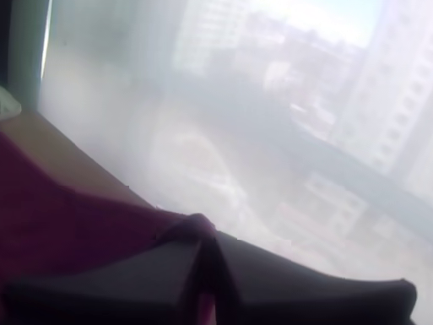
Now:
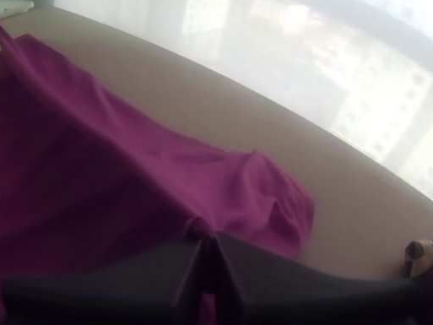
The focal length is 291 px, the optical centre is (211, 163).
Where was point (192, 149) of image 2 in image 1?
out of view
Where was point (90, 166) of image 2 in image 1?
out of view
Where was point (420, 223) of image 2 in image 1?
out of view
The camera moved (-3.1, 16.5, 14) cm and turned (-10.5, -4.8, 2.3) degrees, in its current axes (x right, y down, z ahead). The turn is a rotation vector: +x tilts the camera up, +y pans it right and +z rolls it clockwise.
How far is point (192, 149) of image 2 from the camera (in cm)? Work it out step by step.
Match in image 1: out of view, so can't triangulate
Depth by eye ≈ 27.8 cm
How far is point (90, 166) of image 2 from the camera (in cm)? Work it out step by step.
Match in image 1: out of view, so can't triangulate
Depth by eye ≈ 23.7 cm
